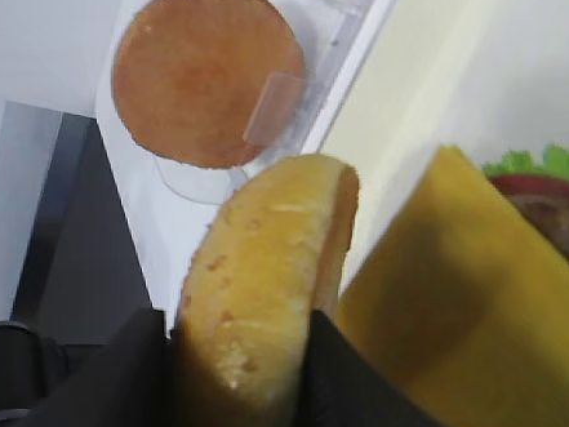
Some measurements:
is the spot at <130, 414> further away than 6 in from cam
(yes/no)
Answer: no
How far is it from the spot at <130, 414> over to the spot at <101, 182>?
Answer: 24.7 in
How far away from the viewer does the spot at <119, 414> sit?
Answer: 3.1 in
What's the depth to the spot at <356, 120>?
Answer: 10.3 in
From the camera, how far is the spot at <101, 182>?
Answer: 26.9 in
